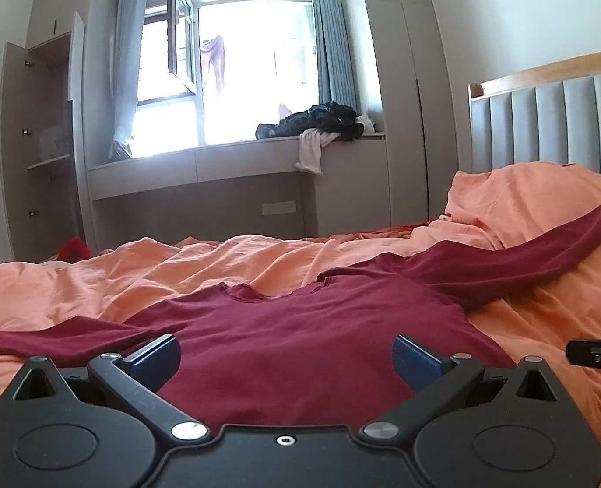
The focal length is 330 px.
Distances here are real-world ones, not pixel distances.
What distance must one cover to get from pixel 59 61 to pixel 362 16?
223.9 cm

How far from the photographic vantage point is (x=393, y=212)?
2017 millimetres

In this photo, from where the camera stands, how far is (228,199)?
7.677ft

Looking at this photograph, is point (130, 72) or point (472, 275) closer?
point (472, 275)

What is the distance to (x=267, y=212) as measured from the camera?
7.922 ft

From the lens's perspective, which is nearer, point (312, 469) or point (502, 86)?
point (312, 469)

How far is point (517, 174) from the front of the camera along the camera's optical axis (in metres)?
0.742

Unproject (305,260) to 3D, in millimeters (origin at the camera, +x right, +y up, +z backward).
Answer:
(11, -33, -676)

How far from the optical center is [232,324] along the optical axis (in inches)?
14.92

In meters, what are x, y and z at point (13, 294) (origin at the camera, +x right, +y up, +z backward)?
(-0.649, -0.103, -0.525)

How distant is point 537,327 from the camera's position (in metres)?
0.348

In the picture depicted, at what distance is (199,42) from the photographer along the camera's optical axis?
7.292ft

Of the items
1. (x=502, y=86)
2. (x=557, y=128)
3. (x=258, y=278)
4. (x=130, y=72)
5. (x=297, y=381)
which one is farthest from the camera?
(x=130, y=72)

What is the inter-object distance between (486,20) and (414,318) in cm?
199.7

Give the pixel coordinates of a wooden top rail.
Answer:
(560, 70)

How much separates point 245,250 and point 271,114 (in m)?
2.067

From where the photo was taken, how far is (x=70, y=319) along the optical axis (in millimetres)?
388

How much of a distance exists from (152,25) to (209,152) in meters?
1.518
